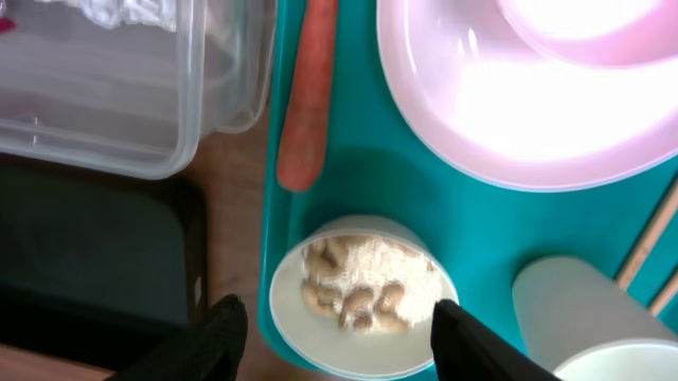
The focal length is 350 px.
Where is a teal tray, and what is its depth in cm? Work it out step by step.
Pixel: (465, 221)
Edges: (265, 179), (655, 208)
Apparent span = sqrt((655 - 265)^2 + (208 - 179)^2) = 391 px
Actual span: about 24.5 cm
Distance = focal length * actual span / apparent span = 350 * 24.5 / 391 = 21.9 cm
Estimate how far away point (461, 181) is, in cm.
22.2
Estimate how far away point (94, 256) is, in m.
0.30
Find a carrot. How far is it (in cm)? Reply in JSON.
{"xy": [302, 95], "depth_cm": 19.2}
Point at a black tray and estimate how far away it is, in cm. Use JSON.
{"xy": [86, 264], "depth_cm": 30.2}
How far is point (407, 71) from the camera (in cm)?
19.0
